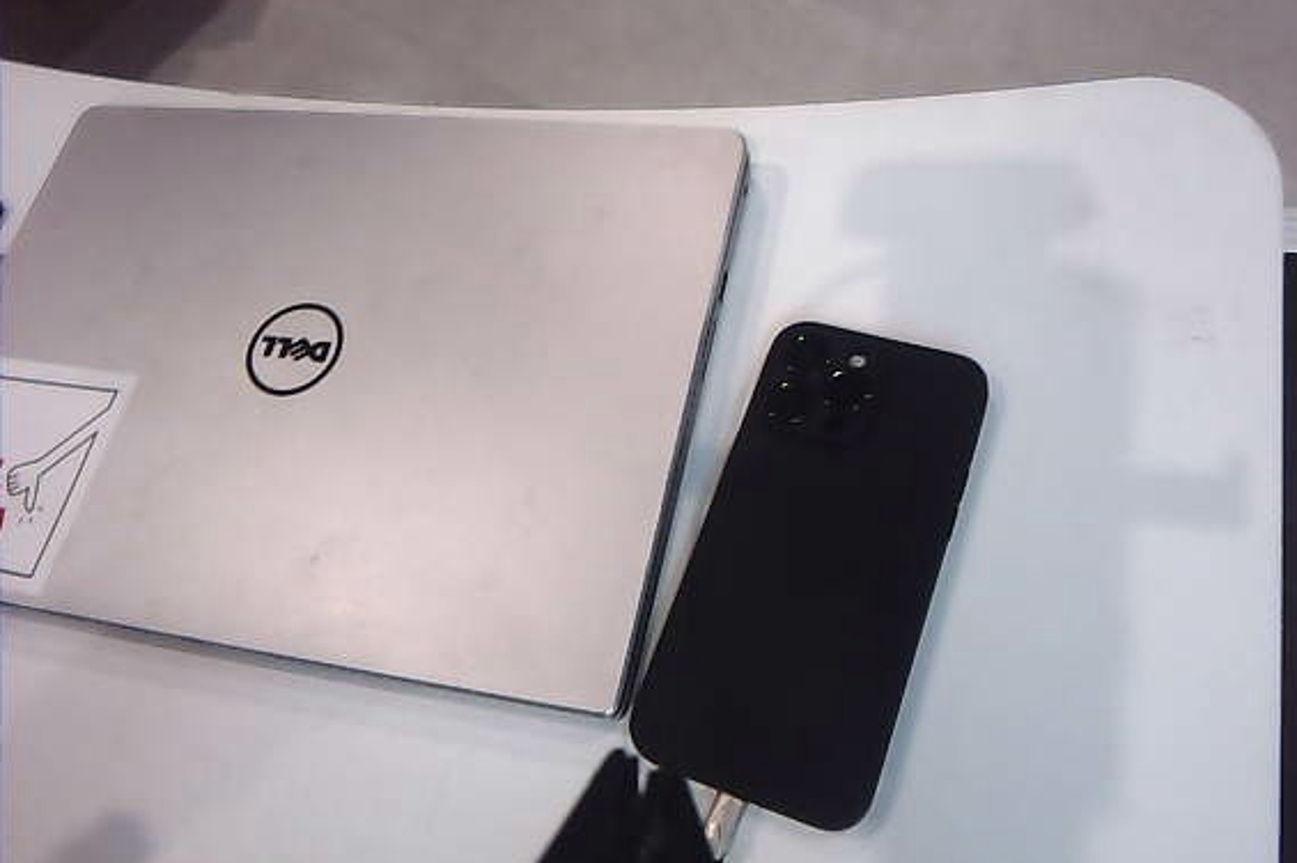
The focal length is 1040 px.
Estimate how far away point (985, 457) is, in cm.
35.9
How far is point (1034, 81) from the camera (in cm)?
125.7
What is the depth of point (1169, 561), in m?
0.334
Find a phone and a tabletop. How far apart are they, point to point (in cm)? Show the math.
Phone: at (813, 568), depth ≈ 33.9 cm
Tabletop: at (1077, 533), depth ≈ 34.3 cm
Offset in the image plane ≈ 8.7 cm
Depth offset = 34.3 − 33.9 = 0.4 cm
Total distance = √(offset in the image plane² + depth offset²) = √(8.7² + 0.4²) = 8.7 cm
